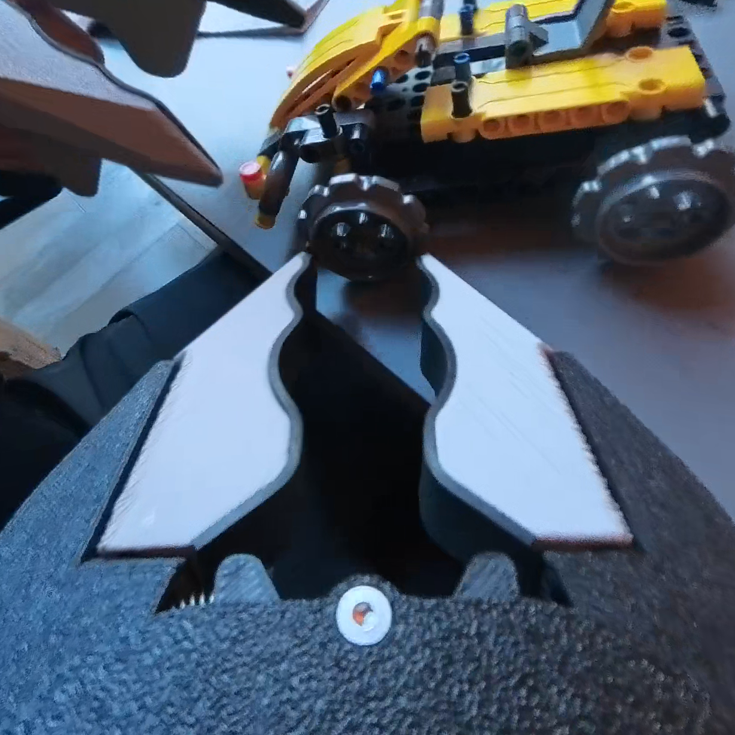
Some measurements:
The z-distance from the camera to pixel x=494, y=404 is 9 cm.
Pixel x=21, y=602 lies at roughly 6 cm from the camera.
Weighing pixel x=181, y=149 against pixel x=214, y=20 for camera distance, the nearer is pixel x=181, y=149.
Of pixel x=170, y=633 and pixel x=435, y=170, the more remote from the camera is pixel x=435, y=170.
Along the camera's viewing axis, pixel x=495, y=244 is 15 cm out.
